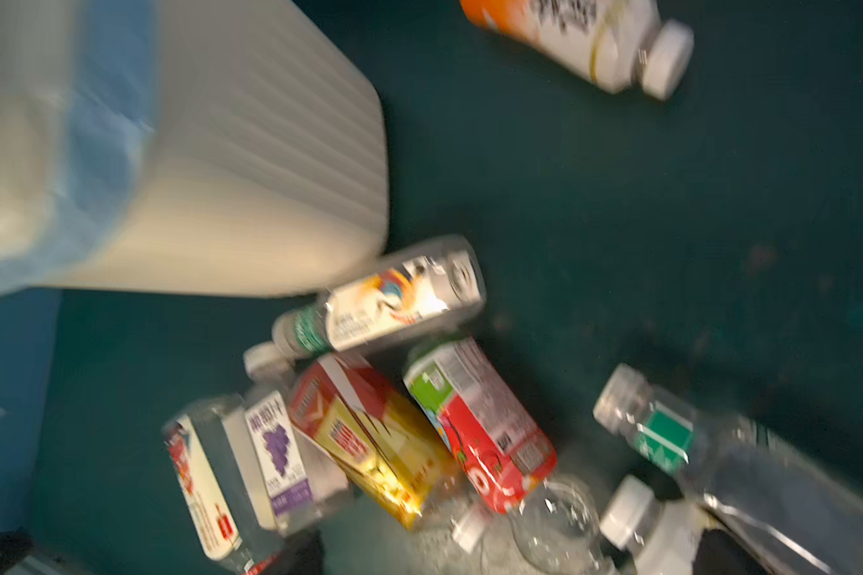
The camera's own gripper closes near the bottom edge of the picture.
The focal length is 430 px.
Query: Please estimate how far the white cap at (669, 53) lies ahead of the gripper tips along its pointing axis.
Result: About 28.0 centimeters
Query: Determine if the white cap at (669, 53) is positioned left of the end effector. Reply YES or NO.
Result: NO
